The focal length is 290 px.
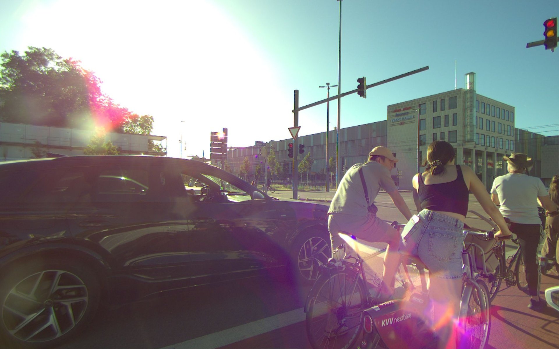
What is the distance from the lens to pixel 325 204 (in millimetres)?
2620

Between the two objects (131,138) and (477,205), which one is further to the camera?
(131,138)

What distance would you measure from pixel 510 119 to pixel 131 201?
310 feet

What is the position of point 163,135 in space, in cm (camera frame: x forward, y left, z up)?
(4889, 2010, 671)

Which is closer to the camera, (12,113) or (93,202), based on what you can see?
(93,202)

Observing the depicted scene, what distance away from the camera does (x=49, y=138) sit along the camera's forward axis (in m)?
39.3

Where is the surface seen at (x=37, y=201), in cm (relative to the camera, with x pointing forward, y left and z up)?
(257, 219, -21)

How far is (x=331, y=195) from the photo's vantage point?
262 centimetres

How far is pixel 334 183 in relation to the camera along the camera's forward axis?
272 cm

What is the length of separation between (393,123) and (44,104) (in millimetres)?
70552

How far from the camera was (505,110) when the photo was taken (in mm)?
72461

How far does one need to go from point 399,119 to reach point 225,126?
52593mm

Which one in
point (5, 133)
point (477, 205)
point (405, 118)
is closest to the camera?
point (477, 205)

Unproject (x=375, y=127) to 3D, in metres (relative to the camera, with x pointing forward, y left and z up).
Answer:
(76.96, -25.13, 12.62)

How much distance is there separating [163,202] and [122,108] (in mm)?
72236

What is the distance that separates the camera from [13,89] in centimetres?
4740

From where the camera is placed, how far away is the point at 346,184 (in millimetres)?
2568

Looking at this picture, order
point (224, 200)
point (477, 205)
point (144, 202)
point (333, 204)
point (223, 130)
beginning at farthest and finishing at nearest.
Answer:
point (223, 130)
point (224, 200)
point (144, 202)
point (333, 204)
point (477, 205)

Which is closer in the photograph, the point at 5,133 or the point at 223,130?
the point at 223,130

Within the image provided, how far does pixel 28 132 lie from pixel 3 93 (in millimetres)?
17213

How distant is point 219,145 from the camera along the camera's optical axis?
32987mm

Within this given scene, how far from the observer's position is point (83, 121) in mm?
49561

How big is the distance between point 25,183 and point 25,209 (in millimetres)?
237
